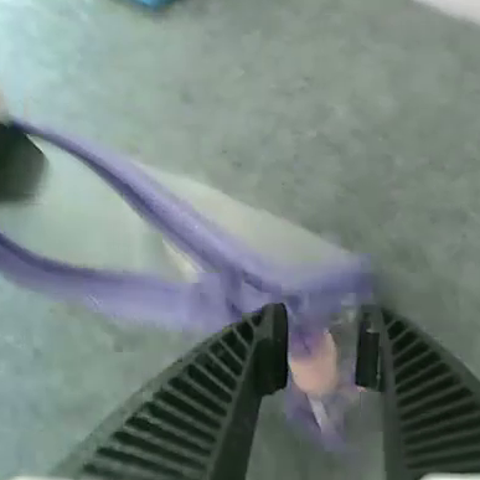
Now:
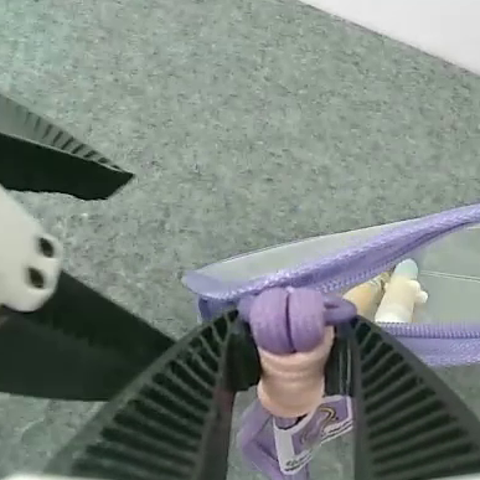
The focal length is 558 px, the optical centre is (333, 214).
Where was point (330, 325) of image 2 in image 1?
moved
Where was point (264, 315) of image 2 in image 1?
moved
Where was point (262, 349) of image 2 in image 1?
moved
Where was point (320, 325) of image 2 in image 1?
moved
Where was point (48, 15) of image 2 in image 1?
[256, 69]
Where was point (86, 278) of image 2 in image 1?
hidden
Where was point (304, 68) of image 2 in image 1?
out of view
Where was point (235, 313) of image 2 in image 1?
on the gripper
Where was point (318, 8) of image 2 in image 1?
out of view
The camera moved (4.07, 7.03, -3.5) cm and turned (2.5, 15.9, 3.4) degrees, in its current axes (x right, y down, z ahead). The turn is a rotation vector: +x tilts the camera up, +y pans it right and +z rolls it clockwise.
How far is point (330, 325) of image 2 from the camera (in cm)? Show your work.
Same point in image 1: it moved, so can't triangulate
Depth by eye ≈ 12.2 cm
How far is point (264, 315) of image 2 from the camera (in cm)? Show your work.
Same point in image 1: it moved, so can't triangulate
Depth by eye ≈ 11.5 cm
